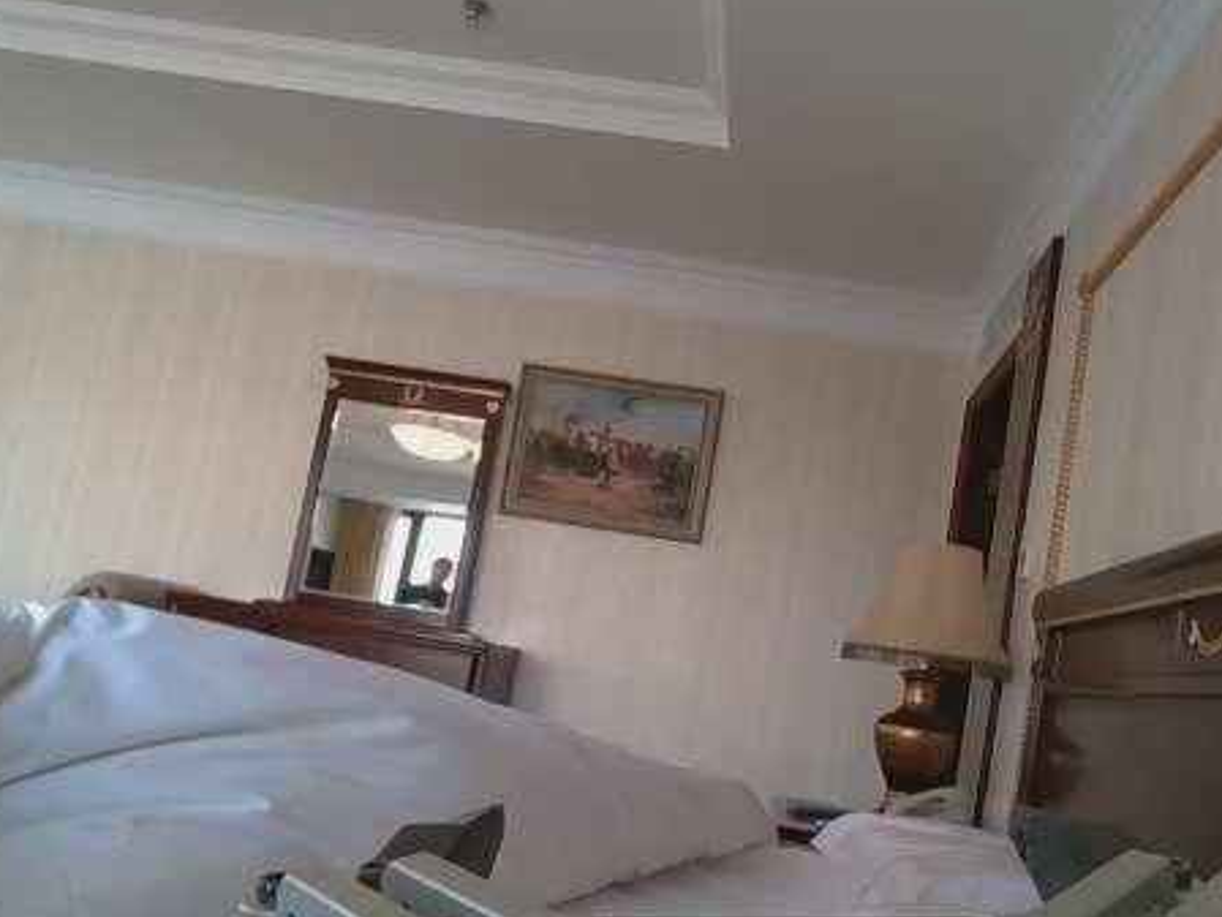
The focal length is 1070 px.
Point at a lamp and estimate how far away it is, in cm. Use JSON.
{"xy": [923, 627], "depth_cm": 259.4}
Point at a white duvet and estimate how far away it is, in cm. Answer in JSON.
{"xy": [83, 771], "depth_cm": 83.0}
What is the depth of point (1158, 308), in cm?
200.7
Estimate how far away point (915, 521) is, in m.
4.016
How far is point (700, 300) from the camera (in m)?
4.124
